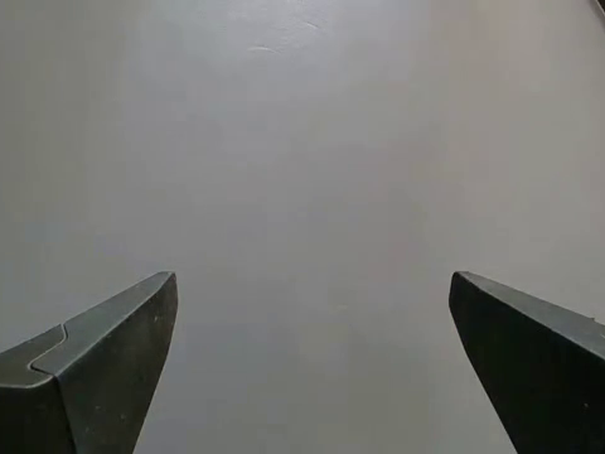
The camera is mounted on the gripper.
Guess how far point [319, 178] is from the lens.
~25.5 cm.
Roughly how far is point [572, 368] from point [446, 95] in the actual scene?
~27.2 cm.
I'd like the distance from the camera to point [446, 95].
~30.6 cm.
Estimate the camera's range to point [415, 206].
~27.0 cm.
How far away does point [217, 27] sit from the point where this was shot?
~26.3 cm.
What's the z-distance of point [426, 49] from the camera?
~31.3 cm.
